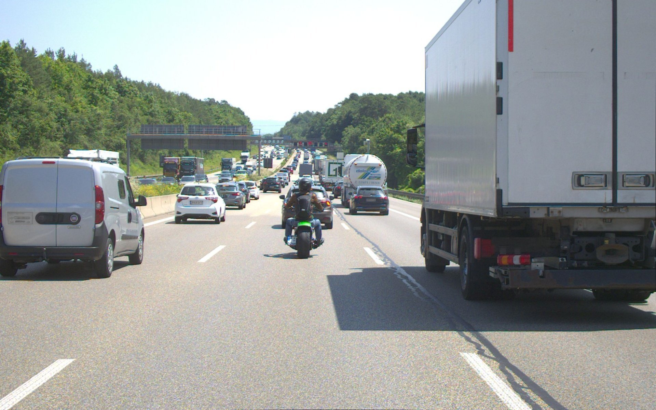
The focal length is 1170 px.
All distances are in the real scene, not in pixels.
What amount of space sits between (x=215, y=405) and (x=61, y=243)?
396 inches

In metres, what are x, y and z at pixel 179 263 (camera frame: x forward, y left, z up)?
(21.65, 2.70, -1.15)

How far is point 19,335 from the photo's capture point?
1155cm

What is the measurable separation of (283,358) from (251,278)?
8.60 metres

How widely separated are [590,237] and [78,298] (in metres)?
6.62

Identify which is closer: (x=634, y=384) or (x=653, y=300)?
(x=634, y=384)

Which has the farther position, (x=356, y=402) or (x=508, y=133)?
(x=508, y=133)

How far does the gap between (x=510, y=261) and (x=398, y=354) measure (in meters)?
3.89

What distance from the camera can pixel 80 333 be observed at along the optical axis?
11765mm

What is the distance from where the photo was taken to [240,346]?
429 inches

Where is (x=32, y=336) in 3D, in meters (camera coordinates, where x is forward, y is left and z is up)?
(11.46, 2.87, -1.31)

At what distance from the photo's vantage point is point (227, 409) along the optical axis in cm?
795

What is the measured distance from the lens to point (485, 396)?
8.56m

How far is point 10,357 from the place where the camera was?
10.1m

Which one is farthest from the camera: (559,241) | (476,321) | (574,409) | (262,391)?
(559,241)

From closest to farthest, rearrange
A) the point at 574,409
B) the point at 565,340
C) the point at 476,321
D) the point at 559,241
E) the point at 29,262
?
1. the point at 574,409
2. the point at 565,340
3. the point at 476,321
4. the point at 559,241
5. the point at 29,262

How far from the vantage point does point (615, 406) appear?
26.9 feet

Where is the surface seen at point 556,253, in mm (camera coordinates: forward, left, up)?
(12510, -2461, -552)

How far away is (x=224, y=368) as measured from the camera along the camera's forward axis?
9.69 metres

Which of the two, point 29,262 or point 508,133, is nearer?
point 508,133

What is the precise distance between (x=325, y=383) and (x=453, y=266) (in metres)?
10.9

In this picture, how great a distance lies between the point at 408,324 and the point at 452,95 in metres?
5.86

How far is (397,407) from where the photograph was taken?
8.04 metres
